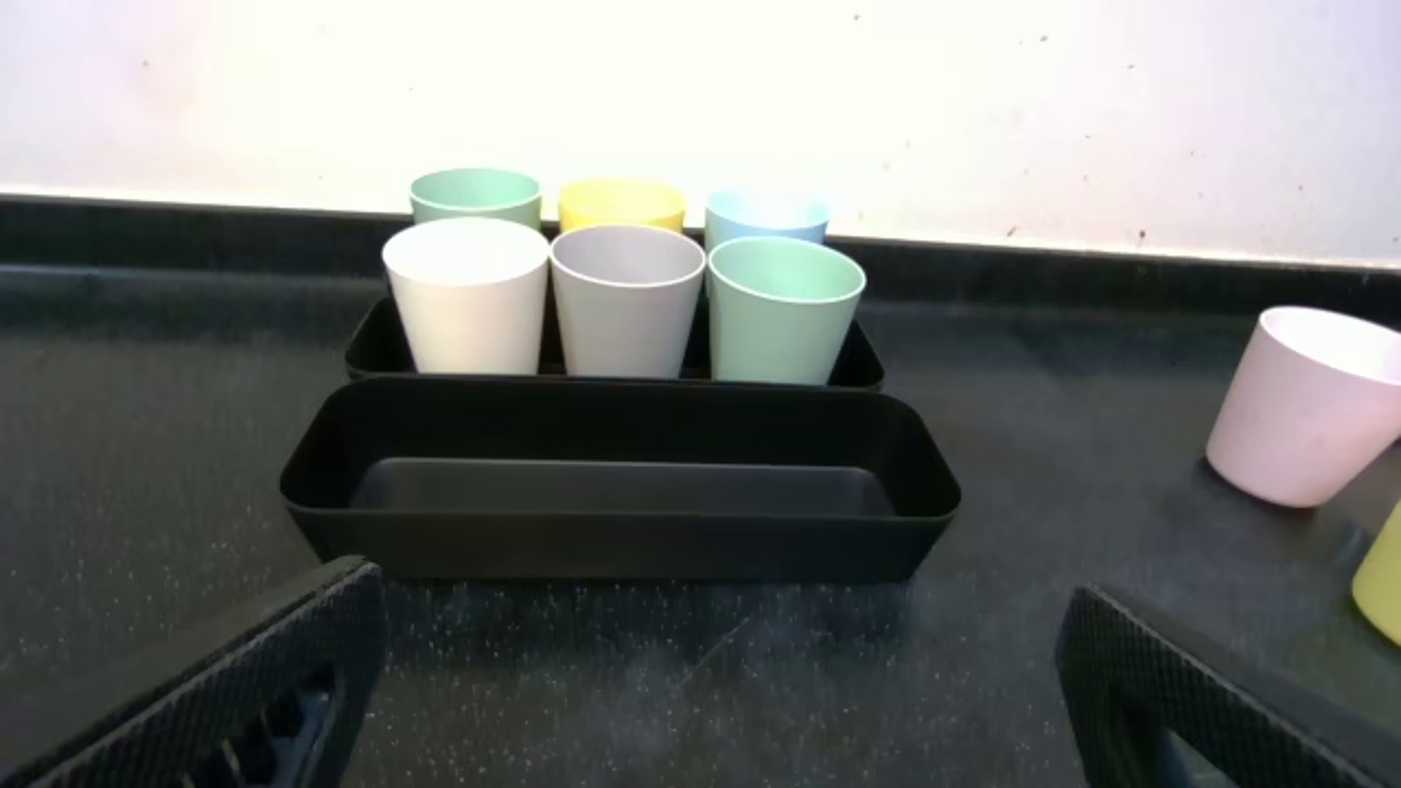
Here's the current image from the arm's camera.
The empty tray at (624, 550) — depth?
About 278 millimetres from the camera.
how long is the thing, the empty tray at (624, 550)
Estimated 272 millimetres.
